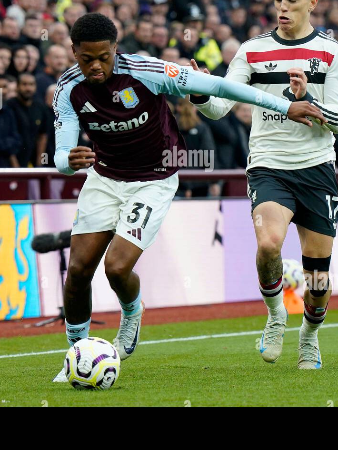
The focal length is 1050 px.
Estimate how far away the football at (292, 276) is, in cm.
1225.8
